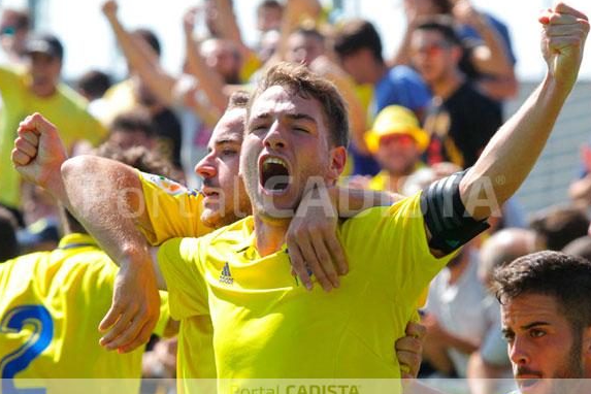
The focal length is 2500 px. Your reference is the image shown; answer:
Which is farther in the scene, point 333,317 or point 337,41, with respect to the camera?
point 337,41

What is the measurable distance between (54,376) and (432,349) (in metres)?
4.94

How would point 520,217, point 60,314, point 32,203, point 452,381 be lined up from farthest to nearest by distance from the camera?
point 32,203 → point 520,217 → point 452,381 → point 60,314

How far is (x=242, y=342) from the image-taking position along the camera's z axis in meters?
7.28

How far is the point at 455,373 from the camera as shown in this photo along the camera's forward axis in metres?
14.6

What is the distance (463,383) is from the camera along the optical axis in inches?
551

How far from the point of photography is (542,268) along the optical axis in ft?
28.4

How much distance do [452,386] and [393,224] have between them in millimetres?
6885

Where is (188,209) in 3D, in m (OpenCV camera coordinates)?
(-0.38, 0.05, 8.82)

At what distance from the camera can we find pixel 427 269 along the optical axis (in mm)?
7082

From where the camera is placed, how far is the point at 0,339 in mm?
10179

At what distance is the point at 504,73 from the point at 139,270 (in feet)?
30.0

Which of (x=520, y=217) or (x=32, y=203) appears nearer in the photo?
(x=520, y=217)

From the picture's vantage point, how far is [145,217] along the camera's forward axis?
8.68 meters

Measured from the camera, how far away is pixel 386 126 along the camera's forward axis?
1595 centimetres

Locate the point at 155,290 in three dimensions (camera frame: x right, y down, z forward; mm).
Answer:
(-448, 298, 7980)

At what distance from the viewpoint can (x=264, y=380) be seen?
23.6ft

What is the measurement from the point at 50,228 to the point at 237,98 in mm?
8571

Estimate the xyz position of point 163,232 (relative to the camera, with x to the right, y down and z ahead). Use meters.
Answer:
(-0.46, 0.12, 8.62)

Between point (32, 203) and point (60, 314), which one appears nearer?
point (60, 314)

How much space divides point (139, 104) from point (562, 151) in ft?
16.6

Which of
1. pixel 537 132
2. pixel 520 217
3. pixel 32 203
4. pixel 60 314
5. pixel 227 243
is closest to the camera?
pixel 537 132

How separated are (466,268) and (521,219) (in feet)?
6.13
